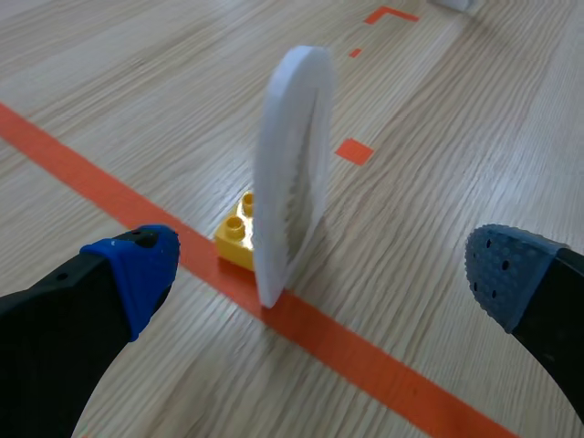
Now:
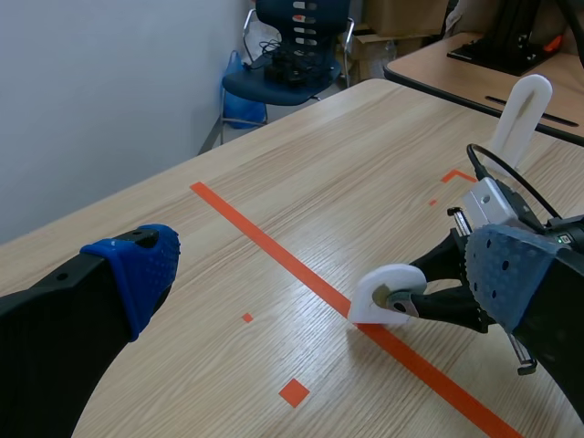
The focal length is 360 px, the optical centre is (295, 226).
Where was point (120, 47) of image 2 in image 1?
out of view
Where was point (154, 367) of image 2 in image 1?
out of view
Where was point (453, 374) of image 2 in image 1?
[425, 360]
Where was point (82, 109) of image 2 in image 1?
out of view
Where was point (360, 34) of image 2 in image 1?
out of view
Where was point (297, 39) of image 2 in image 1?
out of view
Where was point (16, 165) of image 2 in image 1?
out of view
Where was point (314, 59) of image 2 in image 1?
out of view
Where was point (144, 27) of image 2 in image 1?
out of view
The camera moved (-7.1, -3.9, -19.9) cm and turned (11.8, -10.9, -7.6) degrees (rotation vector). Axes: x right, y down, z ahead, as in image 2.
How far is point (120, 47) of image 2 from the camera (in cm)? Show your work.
In image 1: out of view, so can't triangulate
Depth ≈ 103.9 cm
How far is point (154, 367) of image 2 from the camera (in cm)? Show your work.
In image 1: out of view, so can't triangulate
Depth ≈ 33.4 cm
